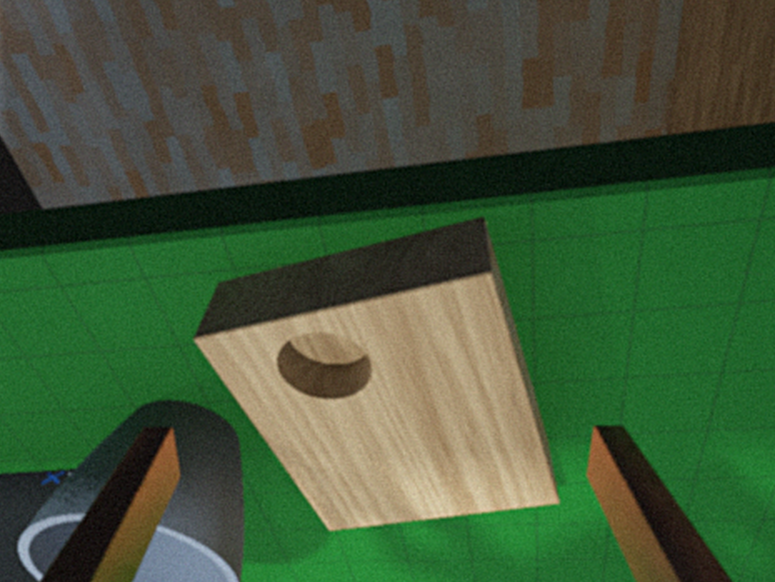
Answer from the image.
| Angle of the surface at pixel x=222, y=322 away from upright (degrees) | 0° |
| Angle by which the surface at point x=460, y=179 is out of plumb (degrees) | 0° |
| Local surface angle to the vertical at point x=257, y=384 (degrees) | 90° |
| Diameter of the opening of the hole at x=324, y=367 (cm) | 2.8 cm |
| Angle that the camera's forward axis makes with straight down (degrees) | 40° |
